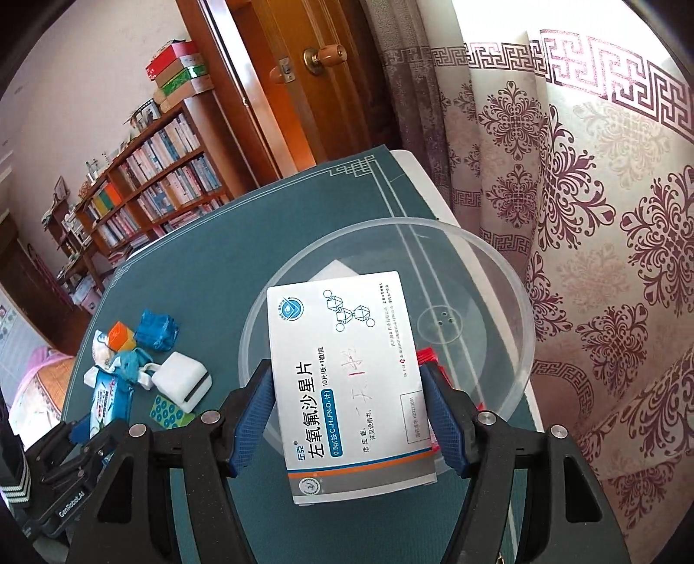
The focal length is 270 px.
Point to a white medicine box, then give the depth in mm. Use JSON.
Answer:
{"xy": [347, 347], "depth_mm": 113}

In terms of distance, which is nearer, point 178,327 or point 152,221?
point 178,327

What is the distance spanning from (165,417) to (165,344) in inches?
4.11

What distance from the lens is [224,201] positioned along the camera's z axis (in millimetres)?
1259

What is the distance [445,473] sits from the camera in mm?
135

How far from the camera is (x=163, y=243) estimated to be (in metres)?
0.508

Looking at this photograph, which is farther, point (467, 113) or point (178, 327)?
point (467, 113)

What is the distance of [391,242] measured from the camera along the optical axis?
0.251 meters

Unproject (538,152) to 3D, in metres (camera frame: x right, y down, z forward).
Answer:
(0.328, -0.243, 0.325)

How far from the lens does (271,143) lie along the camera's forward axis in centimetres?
123.0

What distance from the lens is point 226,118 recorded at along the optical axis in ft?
3.399

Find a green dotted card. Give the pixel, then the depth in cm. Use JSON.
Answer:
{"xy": [167, 412], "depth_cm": 20.5}

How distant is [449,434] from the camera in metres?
0.075

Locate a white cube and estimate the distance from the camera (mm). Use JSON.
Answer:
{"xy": [182, 382], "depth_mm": 200}

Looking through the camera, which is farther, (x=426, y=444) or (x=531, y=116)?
(x=531, y=116)

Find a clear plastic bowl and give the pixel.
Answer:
[499,278]

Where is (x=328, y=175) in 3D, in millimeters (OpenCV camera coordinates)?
(-34, -205, 432)

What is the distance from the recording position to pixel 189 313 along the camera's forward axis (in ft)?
1.020

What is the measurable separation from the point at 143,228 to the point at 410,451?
6.308 feet

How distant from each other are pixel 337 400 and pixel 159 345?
0.282m

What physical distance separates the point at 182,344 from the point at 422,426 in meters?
0.295
